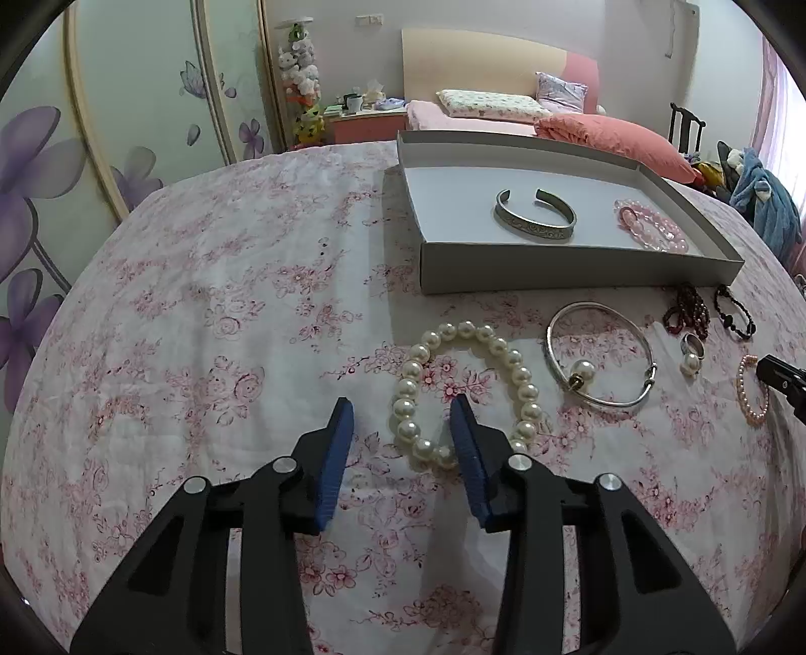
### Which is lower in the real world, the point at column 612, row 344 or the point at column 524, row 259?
point at column 612, row 344

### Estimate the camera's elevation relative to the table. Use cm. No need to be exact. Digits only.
12

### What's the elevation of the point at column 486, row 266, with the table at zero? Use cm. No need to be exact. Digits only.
2

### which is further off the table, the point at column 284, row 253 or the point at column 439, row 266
point at column 439, row 266

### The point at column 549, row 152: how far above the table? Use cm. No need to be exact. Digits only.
2

